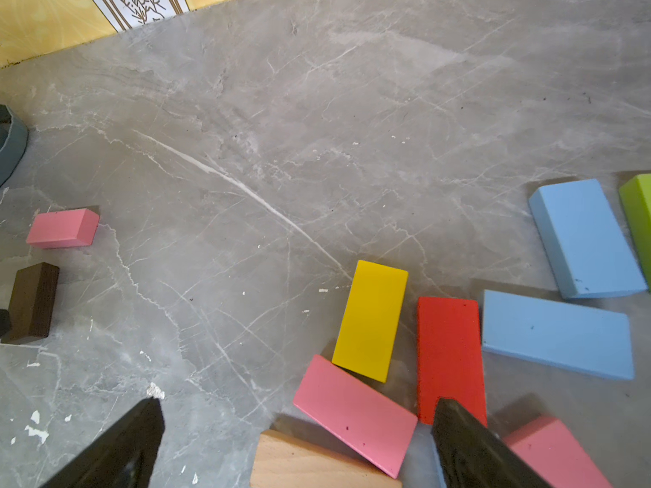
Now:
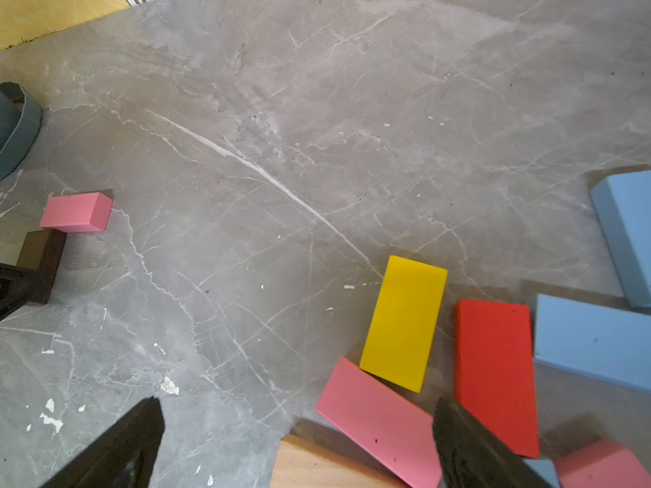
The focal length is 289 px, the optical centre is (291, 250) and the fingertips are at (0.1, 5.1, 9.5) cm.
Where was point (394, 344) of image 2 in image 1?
[363, 340]
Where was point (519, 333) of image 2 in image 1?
[469, 324]
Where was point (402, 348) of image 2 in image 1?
[369, 343]
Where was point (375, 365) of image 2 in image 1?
[346, 359]
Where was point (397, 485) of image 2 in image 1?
[366, 467]
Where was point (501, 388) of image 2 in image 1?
[455, 374]
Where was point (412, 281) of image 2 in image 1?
[377, 282]
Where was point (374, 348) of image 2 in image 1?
[345, 345]
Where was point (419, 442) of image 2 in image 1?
[386, 427]
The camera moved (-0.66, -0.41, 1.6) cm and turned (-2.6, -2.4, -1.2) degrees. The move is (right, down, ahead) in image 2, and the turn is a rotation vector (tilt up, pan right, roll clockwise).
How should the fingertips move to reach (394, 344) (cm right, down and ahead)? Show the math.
In image 1: (363, 340)
Lens distortion: small
With the camera's turn undone = (363, 340) rotated by (2.6, 2.4, 1.2) degrees = (373, 328)
Shift in x = 373 − 394 = -21 px
Pixels from centre = 373 − 291 = 82 px
Depth = (focal length × move right − pixels from centre × move ahead) ÷ shift = (289 × (-0.66) − 82 × 1.6) ÷ (-21) = (-190.74 − 131.2) ÷ (-21) = -321.94 ÷ (-21) = 15.3 cm
Right of the camera ≈ 5.5 cm
Down from the camera ≈ 4.7 cm
Offset = (right, down, depth) − fingertips = (5.5, 4.7, 15.3) − (0.1, 5.1, 9.5) = (5.4, -0.4, 5.8) cm
Between the fingers? no
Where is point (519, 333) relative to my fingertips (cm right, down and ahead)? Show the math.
In image 1: (469, 324)
Lens distortion: small
With the camera's turn undone = (469, 324) rotated by (2.6, 2.4, 1.2) degrees = (483, 316)
Shift in x = 483 − 519 = -36 px
Pixels from centre = 483 − 291 = 192 px
Depth = (focal length × move right − pixels from centre × move ahead) ÷ shift = (289 × (-0.66) − 192 × 1.6) ÷ (-36) = (-190.74 − 307.2) ÷ (-36) = -497.94 ÷ (-36) = 13.8 cm
Right of the camera ≈ 10.9 cm
Down from the camera ≈ 3.7 cm
Offset = (right, down, depth) − fingertips = (10.9, 3.7, 13.8) − (0.1, 5.1, 9.5) = (10.8, -1.4, 4.3) cm
Between the fingers? no
